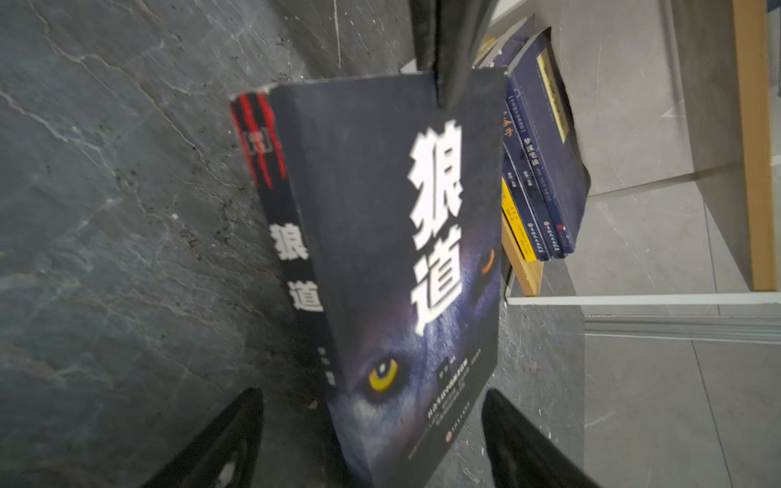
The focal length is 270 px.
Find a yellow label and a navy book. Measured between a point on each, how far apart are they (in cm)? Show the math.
Yellow label: pixel (546, 68), depth ~ 28.2 cm
Navy book: pixel (538, 100), depth ~ 26.2 cm
Offset in the image plane ~ 4.6 cm
Depth offset = 28.2 - 26.2 = 2.0 cm
Straight-line distance = sqrt(offset in the image plane**2 + depth offset**2) = sqrt(4.6**2 + 2.0**2) = 5.0 cm
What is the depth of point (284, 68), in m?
0.172
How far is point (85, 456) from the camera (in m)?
0.092
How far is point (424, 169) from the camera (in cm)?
11.0
